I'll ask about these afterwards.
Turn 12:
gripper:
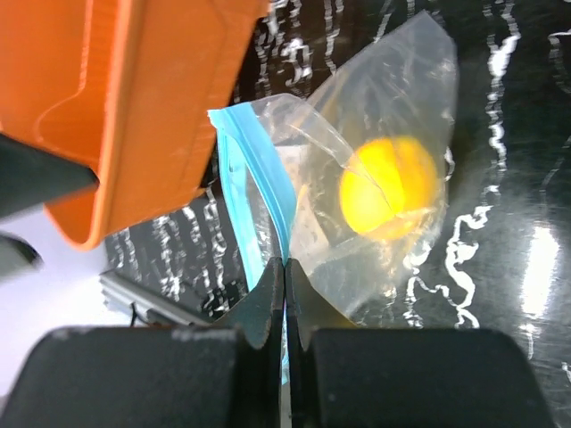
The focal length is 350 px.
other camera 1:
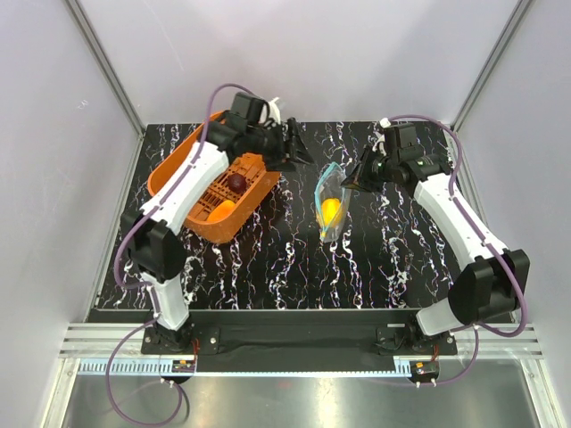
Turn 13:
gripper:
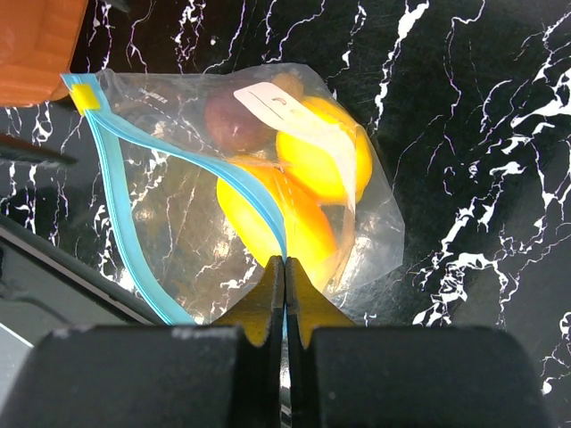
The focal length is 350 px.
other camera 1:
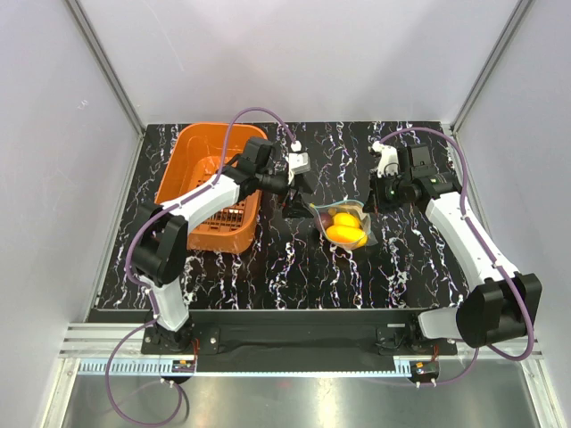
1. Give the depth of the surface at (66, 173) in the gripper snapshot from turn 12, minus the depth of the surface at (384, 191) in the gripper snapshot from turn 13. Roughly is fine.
-11 cm
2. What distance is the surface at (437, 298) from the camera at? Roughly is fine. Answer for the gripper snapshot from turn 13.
Approx. 30 cm
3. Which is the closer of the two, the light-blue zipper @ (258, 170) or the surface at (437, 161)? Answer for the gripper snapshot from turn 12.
The light-blue zipper @ (258, 170)
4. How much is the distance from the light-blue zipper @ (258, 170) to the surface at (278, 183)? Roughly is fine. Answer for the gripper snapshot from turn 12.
Approx. 1 cm
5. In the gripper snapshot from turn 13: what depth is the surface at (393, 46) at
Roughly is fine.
Approx. 27 cm
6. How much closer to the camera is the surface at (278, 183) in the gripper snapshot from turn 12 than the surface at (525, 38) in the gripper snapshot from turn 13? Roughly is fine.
10 cm
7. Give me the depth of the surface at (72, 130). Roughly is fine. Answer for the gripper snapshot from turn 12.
Approx. 54 cm
